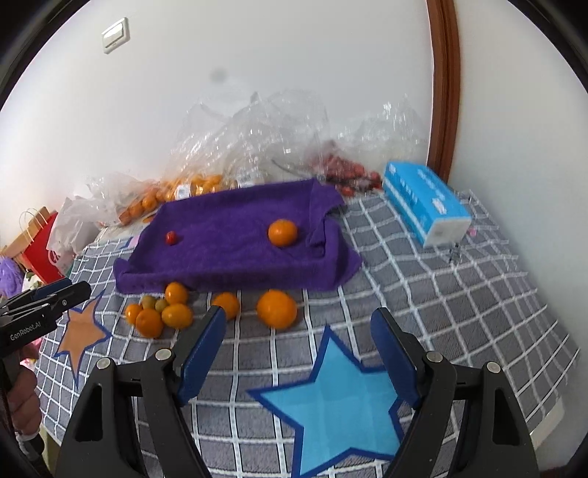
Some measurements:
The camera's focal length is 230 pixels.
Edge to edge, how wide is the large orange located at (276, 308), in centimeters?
Roughly 4.4 cm
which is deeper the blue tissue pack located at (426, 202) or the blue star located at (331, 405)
The blue tissue pack
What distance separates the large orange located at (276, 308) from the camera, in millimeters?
Roughly 224 mm
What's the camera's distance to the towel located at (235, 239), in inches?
Roughly 13.9 in
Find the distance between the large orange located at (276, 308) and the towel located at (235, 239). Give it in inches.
Roughly 6.6 in
